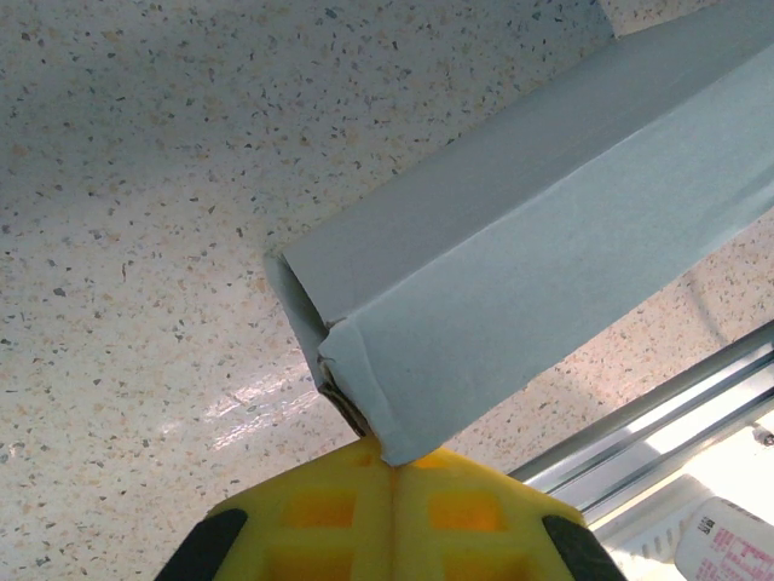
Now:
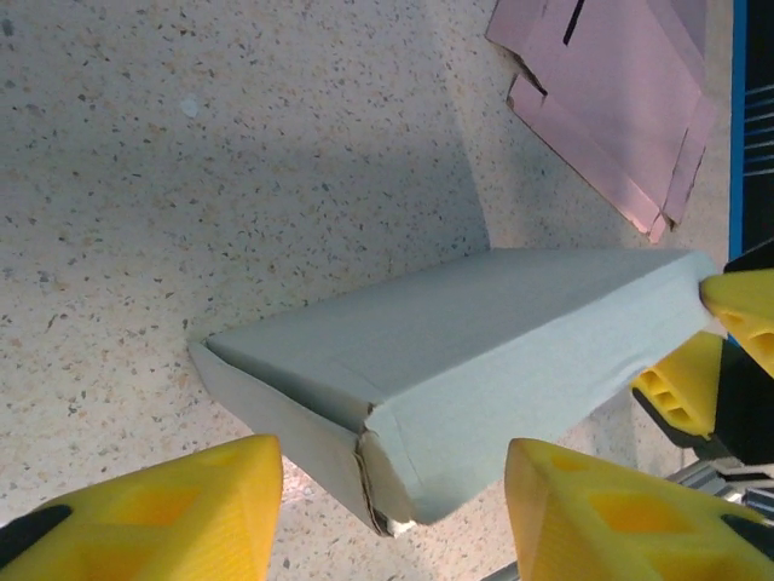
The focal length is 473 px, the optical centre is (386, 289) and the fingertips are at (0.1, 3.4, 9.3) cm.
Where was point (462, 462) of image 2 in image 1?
[458, 377]
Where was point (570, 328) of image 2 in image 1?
[662, 138]
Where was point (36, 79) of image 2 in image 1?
out of view
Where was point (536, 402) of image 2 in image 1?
[594, 266]
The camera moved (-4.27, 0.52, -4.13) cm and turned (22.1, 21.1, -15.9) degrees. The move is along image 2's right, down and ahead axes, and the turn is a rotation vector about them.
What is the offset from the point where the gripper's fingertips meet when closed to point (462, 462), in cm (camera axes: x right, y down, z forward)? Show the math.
Same point in image 1: (458, 377)
Lens distortion: small
Corrected for the turn = (458, 377) rotated by (-22.1, -21.1, 15.9) degrees = (216, 591)
Parallax in x = 216 - 462 = -246 px
Pixels from centre = 216 - 386 = -170 px
Depth = (focal length × move right - pixels from centre × move ahead) / parallax = (473 × (-4.27) - (-170) × (-4.13)) / (-246) = (-2019.71 - 702.1) / (-246) = -2721.81 / (-246) = 11.1 cm
Right of the camera = (x - centre x) × depth / focal length = (462 - 386) × 11.1 / 473 = 1.8 cm
Down from the camera = (y - centre y) × depth / focal length = (462 - 289) × 11.1 / 473 = 4.1 cm
Offset = (right, down, depth) - fingertips = (1.8, 4.1, 11.1) - (0.1, 3.4, 9.3) = (1.7, 0.7, 1.8) cm
Between the fingers? maybe
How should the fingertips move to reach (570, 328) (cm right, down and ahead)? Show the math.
Same point in image 1: (662, 138)
Lens distortion: small
Corrected for the turn = (662, 138) rotated by (-22.1, -21.1, 15.9) degrees = (462, 379)
Parallax in x = 462 - 570 = -108 px
Pixels from centre = 462 - 386 = 76 px
Depth = (focal length × move right - pixels from centre × move ahead) / parallax = (473 × (-4.27) - 76 × (-4.13)) / (-108) = (-2019.71 - (-313.88)) / (-108) = -1705.83 / (-108) = 15.8 cm
Right of the camera = (x - centre x) × depth / focal length = (570 - 386) × 15.8 / 473 = 6.1 cm
Down from the camera = (y - centre y) × depth / focal length = (328 - 289) × 15.8 / 473 = 1.3 cm
Offset = (right, down, depth) - fingertips = (6.1, 1.3, 15.8) - (0.1, 3.4, 9.3) = (6.0, -2.1, 6.5) cm
Between the fingers? no
